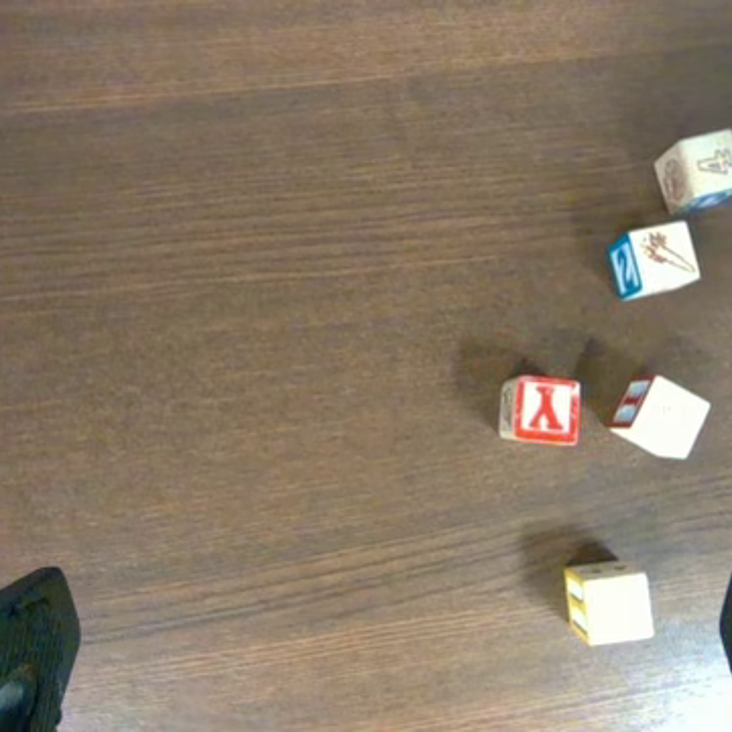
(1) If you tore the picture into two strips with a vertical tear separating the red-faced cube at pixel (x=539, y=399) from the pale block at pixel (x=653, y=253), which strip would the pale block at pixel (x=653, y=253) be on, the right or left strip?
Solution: Right.
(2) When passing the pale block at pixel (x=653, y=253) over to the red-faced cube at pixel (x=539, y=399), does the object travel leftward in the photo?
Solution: Yes.
